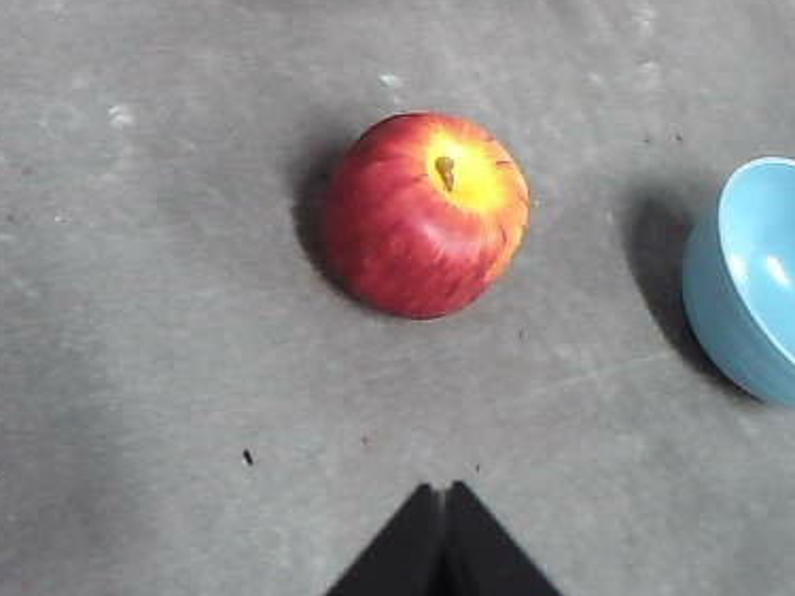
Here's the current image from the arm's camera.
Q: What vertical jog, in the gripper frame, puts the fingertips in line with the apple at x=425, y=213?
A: 23 millimetres down
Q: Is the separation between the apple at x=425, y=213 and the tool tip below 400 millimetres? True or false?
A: True
